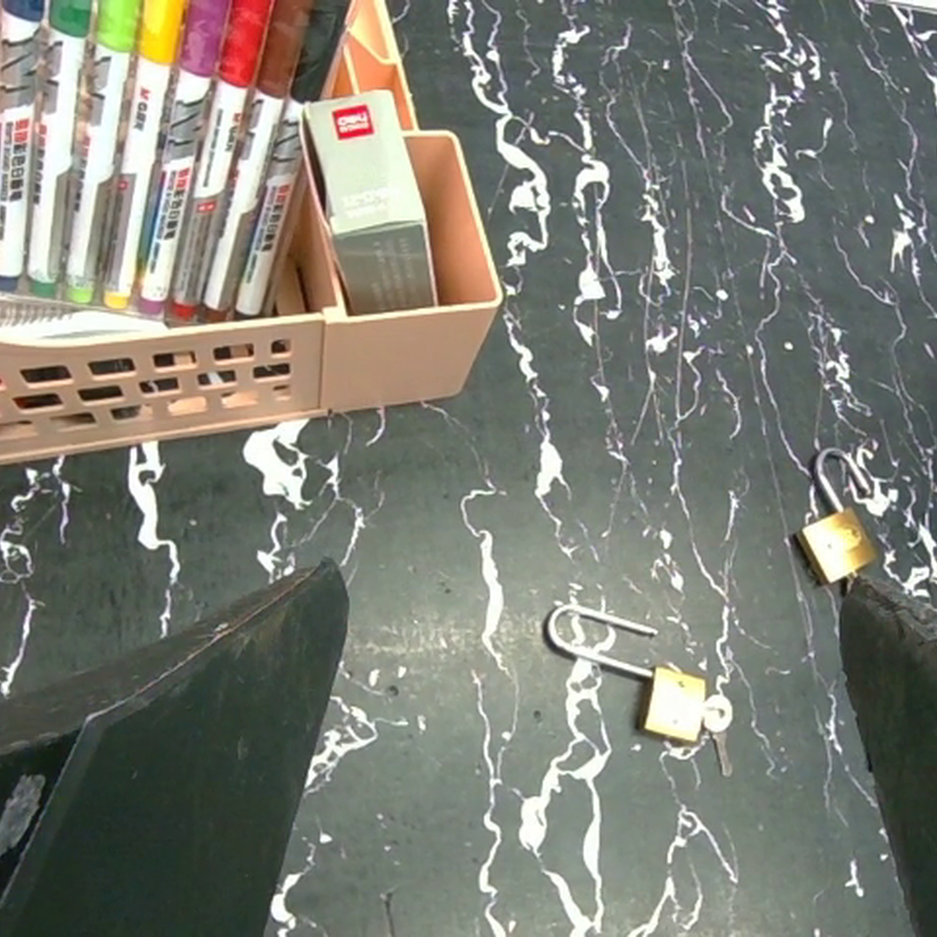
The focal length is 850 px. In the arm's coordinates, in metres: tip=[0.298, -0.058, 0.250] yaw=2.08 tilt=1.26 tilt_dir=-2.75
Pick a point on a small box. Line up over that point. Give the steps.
Small box: pixel (371, 196)
Going straight down, the gripper lands at: (404, 702)
Offset right in the image ≈ -0.040 m
Offset up in the image ≈ 0.153 m
Image right, in the arm's axes = (cos(yaw), sin(yaw)) = (cos(2.08), sin(2.08)) = (-0.487, 0.873)
Image up, in the arm's axes = (-sin(yaw), cos(yaw)) = (-0.873, -0.487)
Move = offset right × image right + offset up × image up = -0.040 × (-0.487, 0.873) + 0.153 × (-0.873, -0.487) = (-0.114, -0.109) m
New position = tip + move = (0.298, -0.058) + (-0.114, -0.109) = (0.184, -0.167) m
Length of the move = √((-0.114)² + (-0.109)²) = 0.158 m
Lined up already (within 0.02 m)? 0.158 ≥ 0.02, so no
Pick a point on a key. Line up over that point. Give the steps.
Key: pixel (719, 715)
Going straight down, the gripper lands at: (404, 702)
Offset right in the image ≈ 0.147 m
Offset up in the image ≈ -0.001 m
Image right, in the arm's axes = (cos(yaw), sin(yaw)) = (cos(2.08), sin(2.08)) = (-0.487, 0.873)
Image up, in the arm's axes = (-sin(yaw), cos(yaw)) = (-0.873, -0.487)
Move = offset right × image right + offset up × image up = 0.147 × (-0.487, 0.873) + (-0.001) × (-0.873, -0.487) = (-0.071, 0.129) m
New position = tip + move = (0.298, -0.058) + (-0.071, 0.129) = (0.227, 0.071) m
Length of the move = √((-0.071)² + 0.129²) = 0.147 m
Lined up already (within 0.02 m)? 0.147 ≥ 0.02, so no
